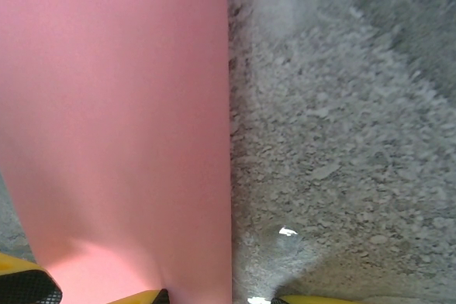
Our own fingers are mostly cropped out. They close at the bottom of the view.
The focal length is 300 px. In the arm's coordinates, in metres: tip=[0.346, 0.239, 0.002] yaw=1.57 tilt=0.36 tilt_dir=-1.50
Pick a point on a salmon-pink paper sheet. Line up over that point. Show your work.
Salmon-pink paper sheet: pixel (102, 108)
Spot straight below the gripper: (229, 298)
Error right in the picture ≈ -0.033 m
Error up in the picture ≈ 0.057 m
Picture right, in the arm's axes = (cos(yaw), sin(yaw)) = (cos(1.57), sin(1.57)) = (0.001, 1.000)
Picture up, in the arm's axes = (-sin(yaw), cos(yaw)) = (-1.000, 0.001)
Move = error right · picture right + error up · picture up = -0.033 · (0.001, 1.000) + 0.057 · (-1.000, 0.001) = (-0.057, -0.033) m
New position = tip + move = (0.346, 0.239) + (-0.057, -0.033) = (0.289, 0.206) m
Distance to move = √((-0.057)² + (-0.033)²) = 0.066 m
Lined up already (within 0.02 m)? 0.066 ≥ 0.02, so no
